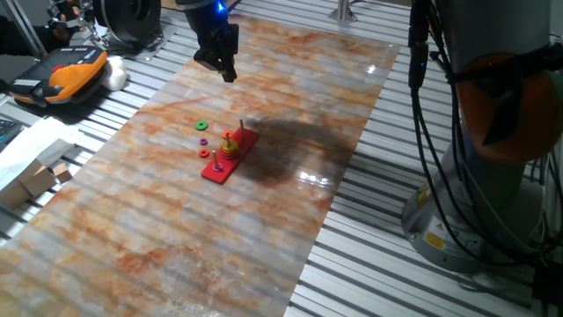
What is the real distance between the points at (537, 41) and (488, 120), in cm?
9.7
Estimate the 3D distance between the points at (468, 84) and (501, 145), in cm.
8.4
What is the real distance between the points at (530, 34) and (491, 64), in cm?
4.7
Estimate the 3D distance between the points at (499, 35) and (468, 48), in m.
0.035
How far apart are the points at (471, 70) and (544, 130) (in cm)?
10.7
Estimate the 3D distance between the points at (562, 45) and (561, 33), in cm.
1.3
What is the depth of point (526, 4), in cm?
43.0
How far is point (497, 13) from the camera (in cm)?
44.1
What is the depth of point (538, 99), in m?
0.452
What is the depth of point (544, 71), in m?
0.445
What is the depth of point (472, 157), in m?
0.530
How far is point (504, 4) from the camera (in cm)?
43.4
